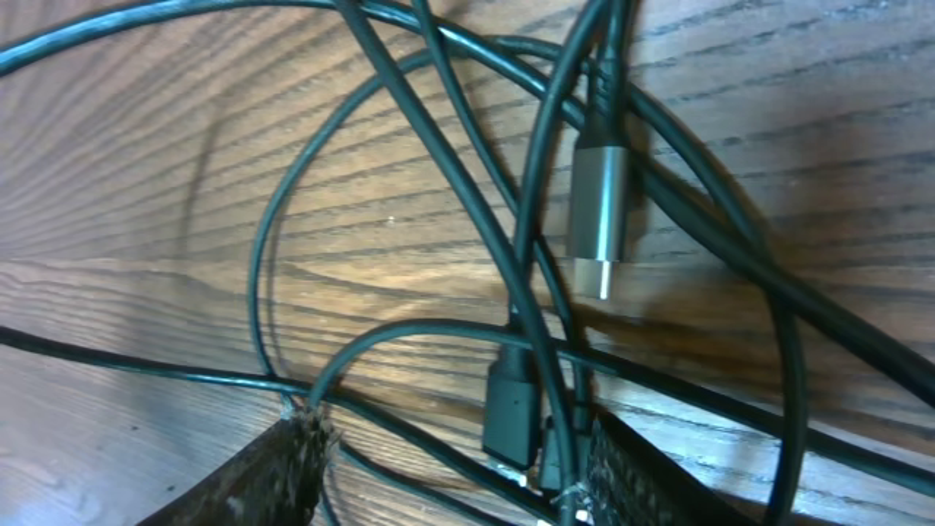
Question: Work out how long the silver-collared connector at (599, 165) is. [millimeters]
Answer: Roughly 30 mm

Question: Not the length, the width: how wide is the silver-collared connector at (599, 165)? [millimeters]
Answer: Roughly 11 mm

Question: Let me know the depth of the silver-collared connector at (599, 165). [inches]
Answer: Roughly 3.6 in

